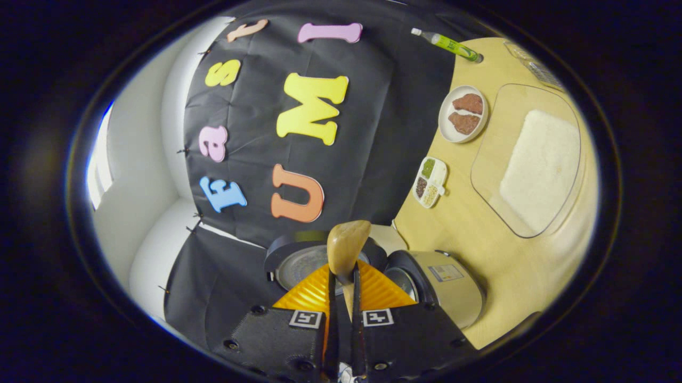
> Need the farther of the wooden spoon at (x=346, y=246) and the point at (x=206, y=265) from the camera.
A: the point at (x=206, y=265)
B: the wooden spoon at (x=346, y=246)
A: the point at (x=206, y=265)
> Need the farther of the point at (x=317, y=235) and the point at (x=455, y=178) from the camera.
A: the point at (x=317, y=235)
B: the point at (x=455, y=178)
B: the point at (x=455, y=178)
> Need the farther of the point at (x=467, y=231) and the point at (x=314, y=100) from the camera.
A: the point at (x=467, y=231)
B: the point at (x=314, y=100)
B: the point at (x=314, y=100)
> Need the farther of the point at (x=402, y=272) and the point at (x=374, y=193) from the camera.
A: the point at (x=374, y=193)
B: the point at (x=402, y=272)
A: the point at (x=374, y=193)
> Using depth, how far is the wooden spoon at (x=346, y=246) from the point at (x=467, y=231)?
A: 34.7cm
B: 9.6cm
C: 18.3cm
A: 34.7cm
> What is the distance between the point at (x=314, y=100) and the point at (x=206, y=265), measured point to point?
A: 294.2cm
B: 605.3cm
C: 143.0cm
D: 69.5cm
C: 143.0cm
